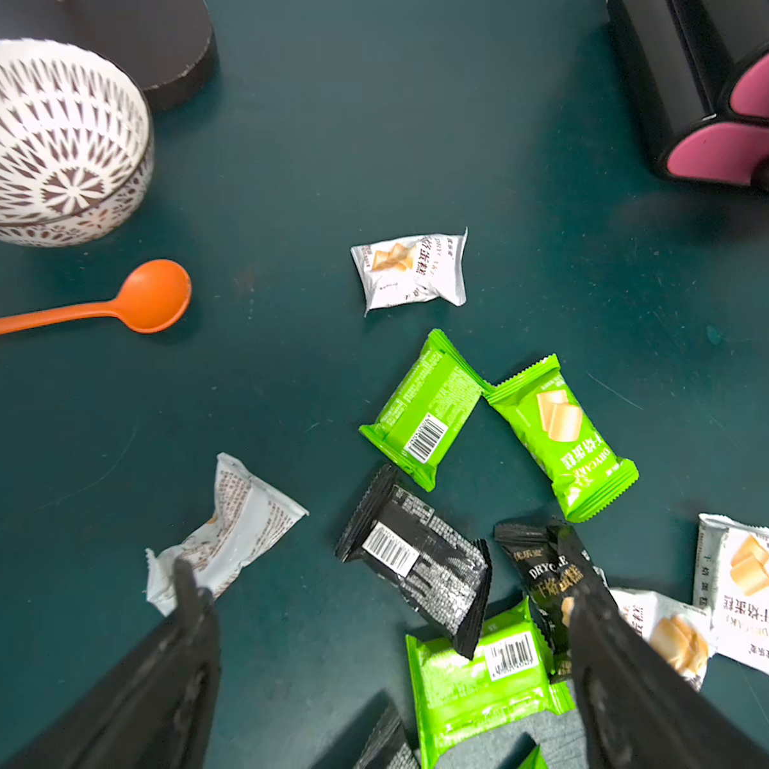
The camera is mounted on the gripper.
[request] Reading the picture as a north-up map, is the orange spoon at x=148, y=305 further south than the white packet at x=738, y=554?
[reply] No.
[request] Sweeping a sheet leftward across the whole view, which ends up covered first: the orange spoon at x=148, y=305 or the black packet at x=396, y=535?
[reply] The black packet.
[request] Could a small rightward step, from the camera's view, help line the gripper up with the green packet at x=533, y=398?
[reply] Yes.
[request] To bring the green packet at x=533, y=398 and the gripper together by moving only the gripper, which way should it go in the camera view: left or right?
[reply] Right.
